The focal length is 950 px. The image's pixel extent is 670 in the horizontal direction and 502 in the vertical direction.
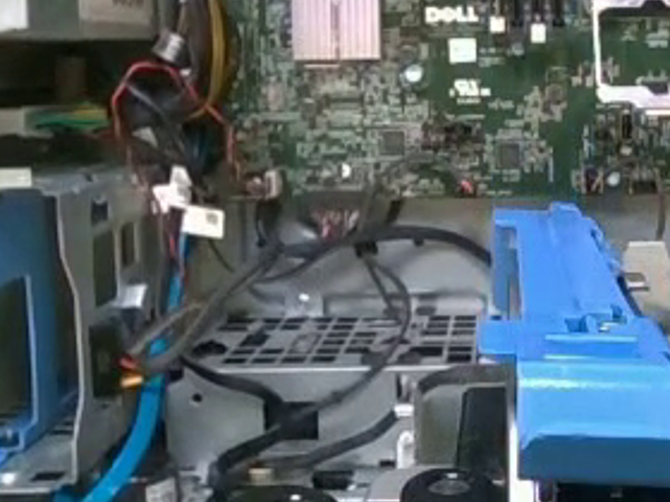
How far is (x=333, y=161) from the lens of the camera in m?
0.495

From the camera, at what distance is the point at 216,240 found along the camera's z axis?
480 millimetres

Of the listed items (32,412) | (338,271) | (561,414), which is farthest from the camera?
(338,271)

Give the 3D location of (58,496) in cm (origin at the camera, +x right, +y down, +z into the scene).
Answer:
(-10.2, 9.1, 39.3)

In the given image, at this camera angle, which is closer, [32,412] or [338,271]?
[32,412]

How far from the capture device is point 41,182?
37.6 centimetres

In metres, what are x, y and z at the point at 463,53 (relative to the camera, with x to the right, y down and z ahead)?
(0.064, -0.100, 0.470)

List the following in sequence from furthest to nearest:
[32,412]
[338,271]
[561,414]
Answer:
[338,271]
[32,412]
[561,414]

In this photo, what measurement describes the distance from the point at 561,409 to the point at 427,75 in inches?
15.06

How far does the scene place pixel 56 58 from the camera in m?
0.460

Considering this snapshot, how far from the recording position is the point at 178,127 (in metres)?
0.454

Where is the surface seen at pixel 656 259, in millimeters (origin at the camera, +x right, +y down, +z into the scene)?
(137, 4, 393)

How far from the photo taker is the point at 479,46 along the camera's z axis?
1.537 ft

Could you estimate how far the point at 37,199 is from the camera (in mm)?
412

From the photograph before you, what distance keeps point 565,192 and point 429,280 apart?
0.289 feet

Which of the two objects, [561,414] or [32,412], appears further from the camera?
[32,412]

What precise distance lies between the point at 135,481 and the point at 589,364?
1.050 ft

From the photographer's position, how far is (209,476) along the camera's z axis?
43.6 cm

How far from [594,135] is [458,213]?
83mm

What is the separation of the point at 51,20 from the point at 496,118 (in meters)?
0.216

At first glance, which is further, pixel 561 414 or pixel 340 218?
pixel 340 218

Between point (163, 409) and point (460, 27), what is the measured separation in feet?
0.744

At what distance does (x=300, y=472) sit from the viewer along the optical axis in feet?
1.404
